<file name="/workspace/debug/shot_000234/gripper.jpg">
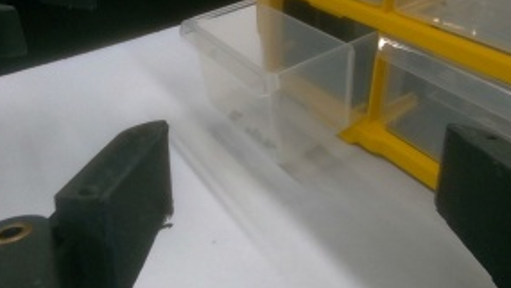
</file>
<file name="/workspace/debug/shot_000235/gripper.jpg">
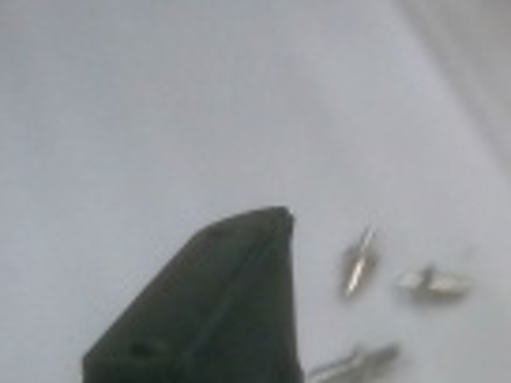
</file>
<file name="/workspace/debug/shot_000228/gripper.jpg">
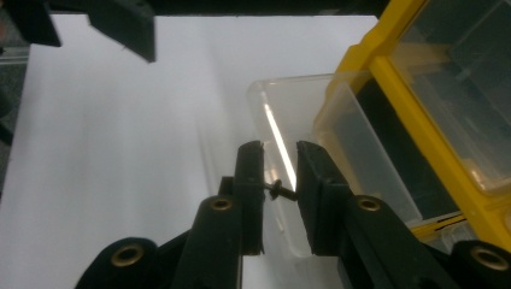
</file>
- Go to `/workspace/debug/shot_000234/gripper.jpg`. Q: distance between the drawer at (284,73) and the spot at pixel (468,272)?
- approx. 16.7 cm
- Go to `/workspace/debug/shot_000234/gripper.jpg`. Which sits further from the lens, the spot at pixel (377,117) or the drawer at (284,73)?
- the spot at pixel (377,117)
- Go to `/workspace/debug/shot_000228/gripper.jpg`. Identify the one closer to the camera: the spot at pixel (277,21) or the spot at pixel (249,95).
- the spot at pixel (249,95)
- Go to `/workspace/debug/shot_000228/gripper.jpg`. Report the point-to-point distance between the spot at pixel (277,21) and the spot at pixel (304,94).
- approx. 24.3 cm
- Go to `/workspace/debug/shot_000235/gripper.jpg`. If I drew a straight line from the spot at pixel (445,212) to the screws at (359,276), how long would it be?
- approx. 2.9 cm
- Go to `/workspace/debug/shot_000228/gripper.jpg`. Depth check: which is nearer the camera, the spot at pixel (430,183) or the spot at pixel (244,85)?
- the spot at pixel (430,183)
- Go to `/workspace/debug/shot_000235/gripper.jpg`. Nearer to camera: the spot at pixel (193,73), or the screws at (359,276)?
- the screws at (359,276)
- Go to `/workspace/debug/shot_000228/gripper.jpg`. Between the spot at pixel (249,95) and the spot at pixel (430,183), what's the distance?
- approx. 13.9 cm
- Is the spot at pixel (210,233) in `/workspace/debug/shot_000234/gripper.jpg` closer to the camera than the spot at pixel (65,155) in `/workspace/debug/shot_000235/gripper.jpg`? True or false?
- false
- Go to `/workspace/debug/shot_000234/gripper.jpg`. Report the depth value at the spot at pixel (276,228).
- approx. 27.6 cm
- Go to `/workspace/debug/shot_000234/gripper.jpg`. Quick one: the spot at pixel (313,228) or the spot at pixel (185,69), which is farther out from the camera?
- the spot at pixel (185,69)
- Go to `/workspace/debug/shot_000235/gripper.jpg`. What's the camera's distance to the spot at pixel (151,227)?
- approx. 22.0 cm
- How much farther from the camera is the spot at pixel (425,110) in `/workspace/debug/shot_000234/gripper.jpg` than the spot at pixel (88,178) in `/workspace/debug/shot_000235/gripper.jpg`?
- 4.2 cm
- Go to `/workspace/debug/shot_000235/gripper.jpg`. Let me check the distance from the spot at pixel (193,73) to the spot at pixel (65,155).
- approx. 4.2 cm
